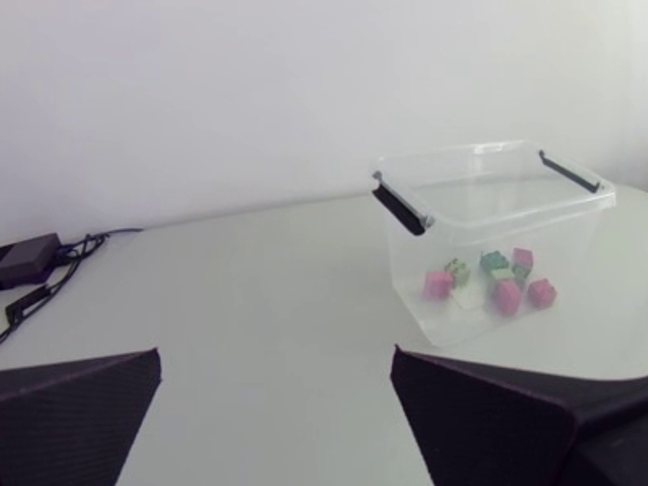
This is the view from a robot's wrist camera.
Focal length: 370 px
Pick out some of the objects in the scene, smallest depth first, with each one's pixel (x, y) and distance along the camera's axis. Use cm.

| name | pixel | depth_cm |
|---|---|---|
| green cube | [490, 261] | 31.1 |
| green cube | [459, 271] | 31.7 |
| pink cube | [439, 284] | 35.3 |
| pink cube | [507, 295] | 35.7 |
| pink cube | [541, 294] | 37.5 |
| clear plastic bin | [464, 203] | 45.5 |

